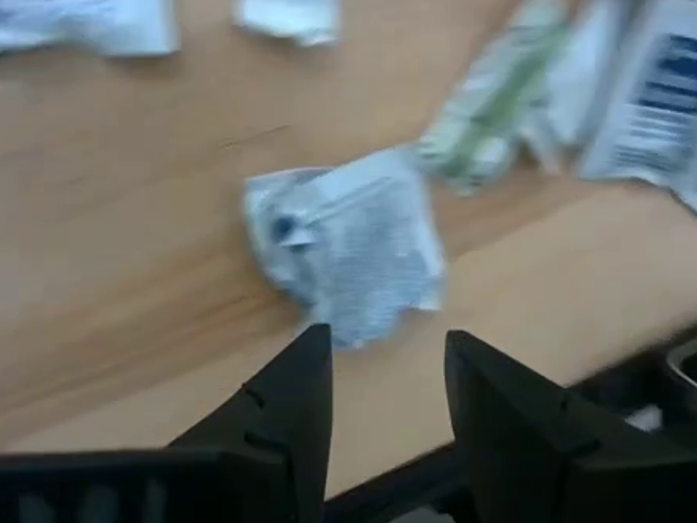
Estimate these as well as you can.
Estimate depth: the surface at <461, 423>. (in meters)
About 0.10m.
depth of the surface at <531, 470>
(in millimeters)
About 68mm from the camera.
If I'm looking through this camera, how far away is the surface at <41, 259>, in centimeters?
Approximately 12cm.
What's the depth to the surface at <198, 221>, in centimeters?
Close to 13cm.
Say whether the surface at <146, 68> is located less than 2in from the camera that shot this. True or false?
False.
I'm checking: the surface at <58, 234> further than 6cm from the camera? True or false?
True.
